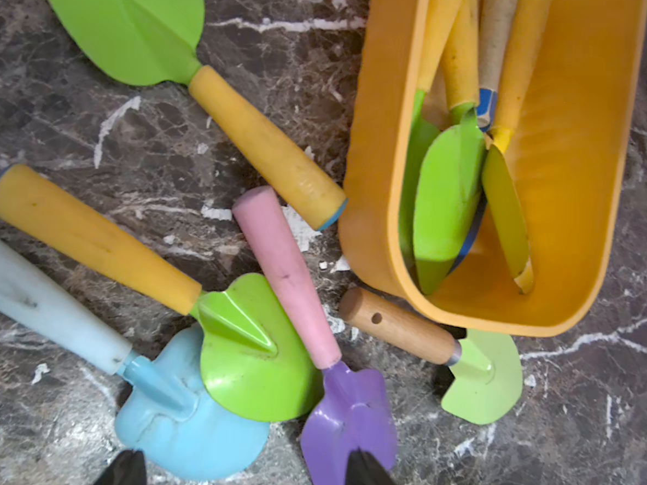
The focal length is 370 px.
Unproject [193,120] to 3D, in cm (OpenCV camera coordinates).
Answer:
(-7.4, -6.4, 19.7)

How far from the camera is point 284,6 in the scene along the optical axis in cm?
22.5

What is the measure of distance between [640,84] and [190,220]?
423mm

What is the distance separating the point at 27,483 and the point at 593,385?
1.480ft

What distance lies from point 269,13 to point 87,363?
0.699 ft

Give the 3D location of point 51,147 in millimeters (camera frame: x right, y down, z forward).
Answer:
(-135, -45, 161)

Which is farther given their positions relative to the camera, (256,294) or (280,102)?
(280,102)

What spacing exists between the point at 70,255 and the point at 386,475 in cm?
15.1

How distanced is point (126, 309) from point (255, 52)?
157mm

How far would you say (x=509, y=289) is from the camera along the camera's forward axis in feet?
0.922

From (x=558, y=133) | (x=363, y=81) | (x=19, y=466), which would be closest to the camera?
(x=19, y=466)

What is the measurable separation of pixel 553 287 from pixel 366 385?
0.136 m

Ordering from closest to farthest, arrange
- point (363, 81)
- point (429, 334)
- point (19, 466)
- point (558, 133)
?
point (19, 466) → point (363, 81) → point (429, 334) → point (558, 133)

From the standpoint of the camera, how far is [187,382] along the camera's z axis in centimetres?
17.9

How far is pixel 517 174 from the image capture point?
0.307m

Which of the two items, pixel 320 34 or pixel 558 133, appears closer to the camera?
pixel 320 34

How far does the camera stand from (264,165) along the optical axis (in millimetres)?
195

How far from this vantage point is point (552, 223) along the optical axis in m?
0.284

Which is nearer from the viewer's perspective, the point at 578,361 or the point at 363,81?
the point at 363,81

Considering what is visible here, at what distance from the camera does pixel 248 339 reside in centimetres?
19.0

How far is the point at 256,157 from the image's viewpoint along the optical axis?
19.4 centimetres

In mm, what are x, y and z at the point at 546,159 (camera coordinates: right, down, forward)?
(146, -52, 293)

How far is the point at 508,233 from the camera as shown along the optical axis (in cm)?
26.0
